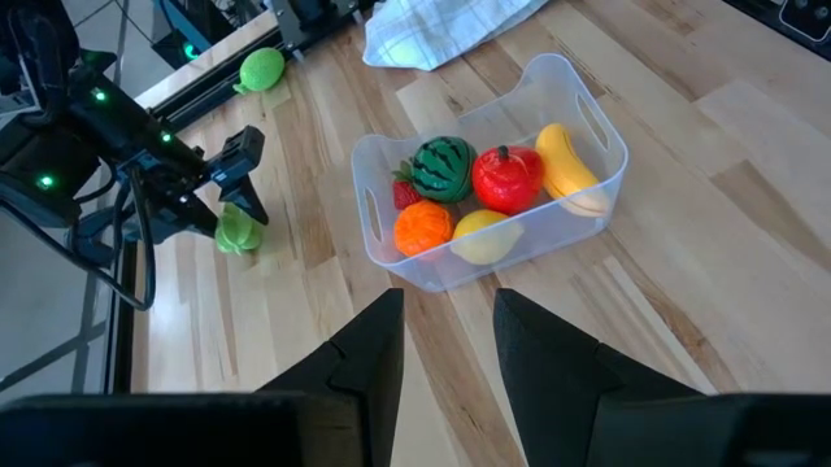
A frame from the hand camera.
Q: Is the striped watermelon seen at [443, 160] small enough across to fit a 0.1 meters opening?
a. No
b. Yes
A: b
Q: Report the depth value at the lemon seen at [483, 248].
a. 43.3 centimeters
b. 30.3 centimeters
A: b
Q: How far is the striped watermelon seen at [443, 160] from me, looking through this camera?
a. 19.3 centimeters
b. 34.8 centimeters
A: b
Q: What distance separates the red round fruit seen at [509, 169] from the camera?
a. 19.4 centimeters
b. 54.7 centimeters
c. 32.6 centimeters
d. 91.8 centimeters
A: c
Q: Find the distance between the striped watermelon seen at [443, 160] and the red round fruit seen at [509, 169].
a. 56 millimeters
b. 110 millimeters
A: a
